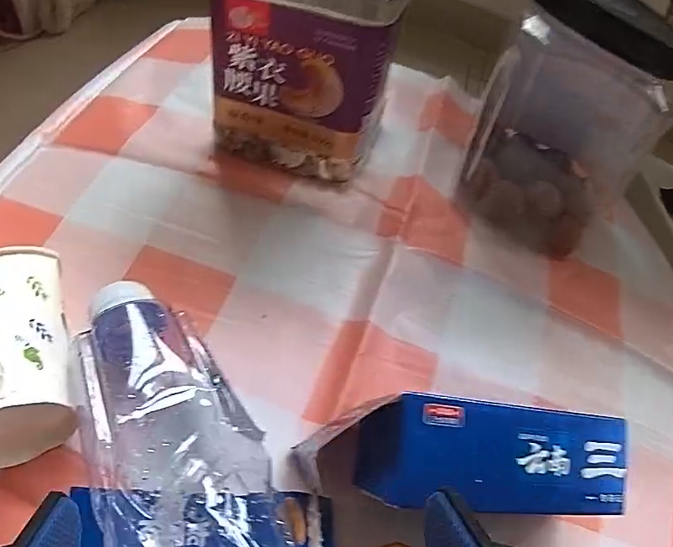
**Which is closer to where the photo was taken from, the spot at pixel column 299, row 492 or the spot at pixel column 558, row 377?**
The spot at pixel column 299, row 492.

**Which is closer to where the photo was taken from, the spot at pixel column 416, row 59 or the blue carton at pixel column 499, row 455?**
The blue carton at pixel column 499, row 455.

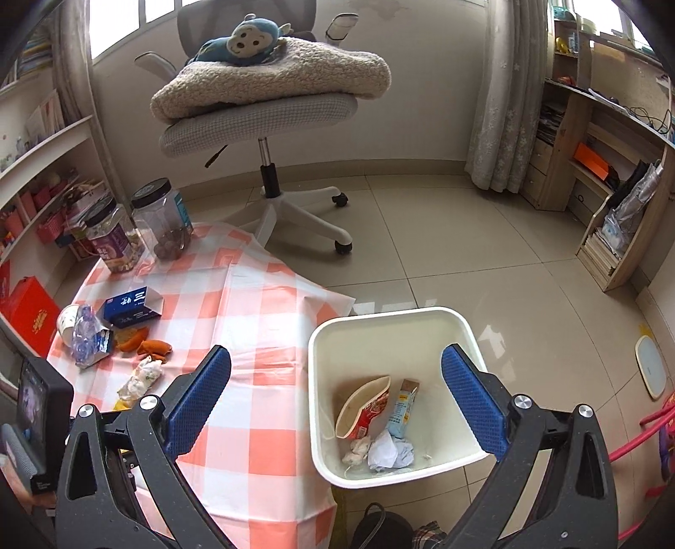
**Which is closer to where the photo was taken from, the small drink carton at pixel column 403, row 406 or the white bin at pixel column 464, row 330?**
The white bin.

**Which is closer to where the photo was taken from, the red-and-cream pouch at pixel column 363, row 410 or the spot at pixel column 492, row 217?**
The red-and-cream pouch at pixel column 363, row 410.

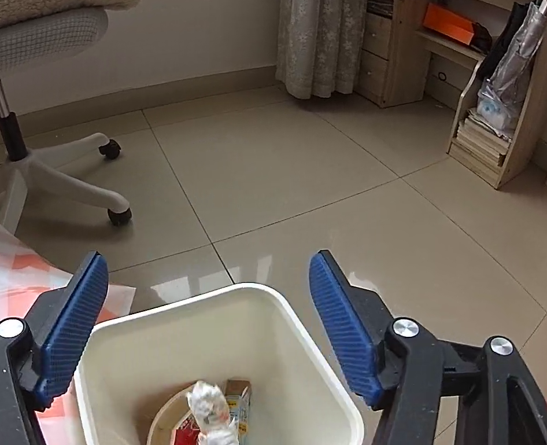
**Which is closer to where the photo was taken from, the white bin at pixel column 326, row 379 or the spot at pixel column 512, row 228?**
The white bin at pixel column 326, row 379.

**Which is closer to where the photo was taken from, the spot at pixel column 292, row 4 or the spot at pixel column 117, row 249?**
The spot at pixel column 117, row 249.

